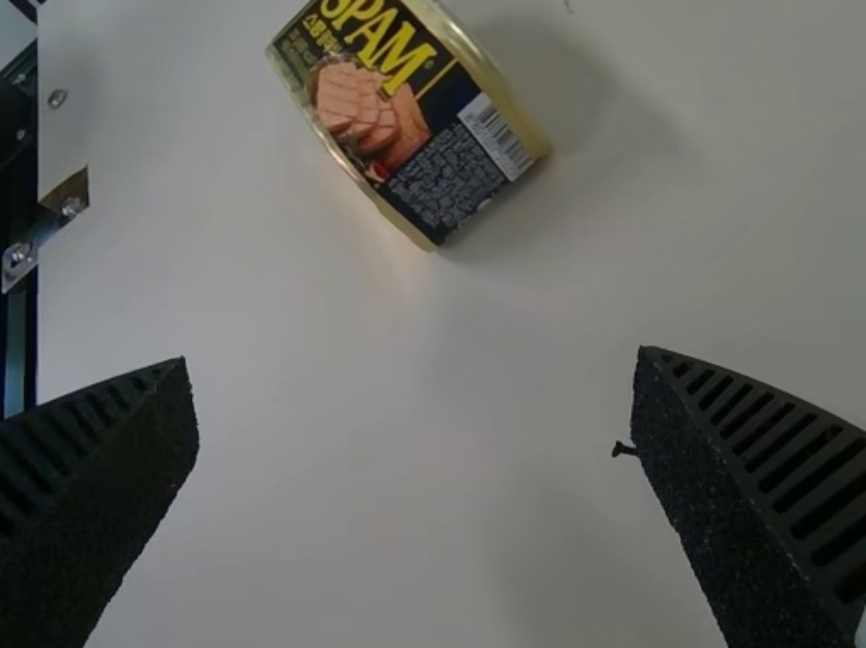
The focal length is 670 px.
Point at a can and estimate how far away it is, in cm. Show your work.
Pixel: (410, 104)
Edges: (333, 156), (471, 39)
Size in pixels = sqrt((471 - 333)^2 + (156 - 39)^2) = 181 px
Real size: about 4.9 cm
Depth = focal length * real size / size in pixels = 670 * 4.9 / 181 = 18.1 cm
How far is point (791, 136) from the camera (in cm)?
17.8
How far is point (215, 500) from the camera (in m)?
0.23
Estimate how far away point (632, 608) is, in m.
0.15
